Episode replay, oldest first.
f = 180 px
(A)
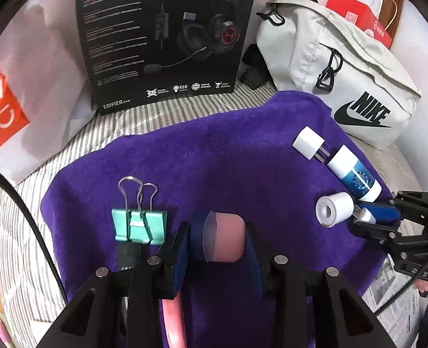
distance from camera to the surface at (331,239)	138 millimeters.
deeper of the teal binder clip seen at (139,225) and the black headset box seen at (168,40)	The black headset box.
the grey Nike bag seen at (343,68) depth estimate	165 millimeters.
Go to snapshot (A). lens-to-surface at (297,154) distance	192 millimeters.
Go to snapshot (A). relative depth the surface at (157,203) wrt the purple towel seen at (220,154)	-34 millimeters.
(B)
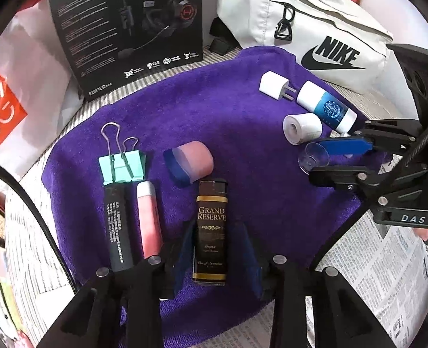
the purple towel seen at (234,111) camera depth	186 millimeters.
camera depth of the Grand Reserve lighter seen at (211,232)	115 millimeters.
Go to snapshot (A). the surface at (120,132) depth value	194 millimeters.
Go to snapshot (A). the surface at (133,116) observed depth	212 millimeters.
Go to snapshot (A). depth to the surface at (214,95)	254 millimeters.
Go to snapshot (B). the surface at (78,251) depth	91 millimeters.
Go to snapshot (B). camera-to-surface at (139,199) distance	121 millimeters.
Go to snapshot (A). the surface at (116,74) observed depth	169 millimeters.
